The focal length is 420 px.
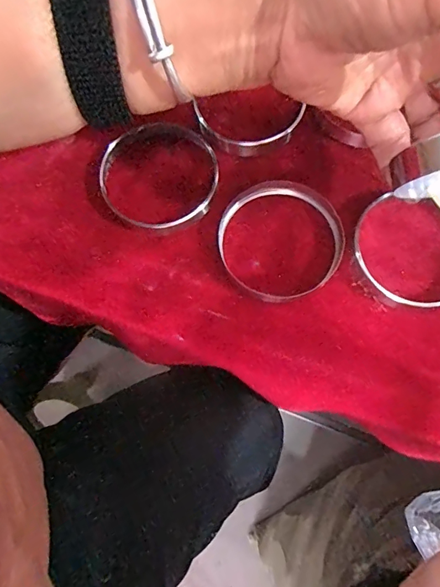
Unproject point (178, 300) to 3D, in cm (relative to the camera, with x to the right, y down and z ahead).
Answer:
(-2.4, 0.4, 24.7)

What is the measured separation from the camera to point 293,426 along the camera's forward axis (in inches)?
36.18

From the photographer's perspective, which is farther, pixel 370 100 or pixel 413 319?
pixel 413 319

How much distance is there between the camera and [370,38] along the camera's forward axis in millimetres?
138

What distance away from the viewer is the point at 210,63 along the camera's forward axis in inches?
6.43

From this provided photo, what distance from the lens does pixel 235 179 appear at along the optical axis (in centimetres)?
26.5

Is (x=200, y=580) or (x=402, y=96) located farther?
(x=200, y=580)

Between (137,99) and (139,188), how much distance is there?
0.320ft

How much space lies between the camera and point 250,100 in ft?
0.906

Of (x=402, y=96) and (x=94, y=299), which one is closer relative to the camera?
(x=402, y=96)

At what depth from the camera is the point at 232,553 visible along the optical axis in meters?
0.873

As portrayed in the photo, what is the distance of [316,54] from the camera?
0.157 m

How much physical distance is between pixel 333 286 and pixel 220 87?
124 millimetres

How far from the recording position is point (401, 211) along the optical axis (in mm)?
255

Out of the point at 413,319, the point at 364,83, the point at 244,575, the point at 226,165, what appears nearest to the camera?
the point at 364,83

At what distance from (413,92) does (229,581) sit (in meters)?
0.938

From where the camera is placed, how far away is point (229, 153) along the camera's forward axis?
0.270m

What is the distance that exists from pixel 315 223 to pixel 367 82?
89mm

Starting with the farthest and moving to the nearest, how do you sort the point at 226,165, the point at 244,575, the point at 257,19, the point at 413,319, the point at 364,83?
1. the point at 244,575
2. the point at 226,165
3. the point at 413,319
4. the point at 364,83
5. the point at 257,19

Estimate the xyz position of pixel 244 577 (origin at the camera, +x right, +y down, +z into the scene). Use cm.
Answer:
(4.8, 55.8, 83.3)

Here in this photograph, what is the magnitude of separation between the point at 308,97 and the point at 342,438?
2.695 ft

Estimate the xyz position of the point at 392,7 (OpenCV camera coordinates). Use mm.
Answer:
(51, -85, 126)
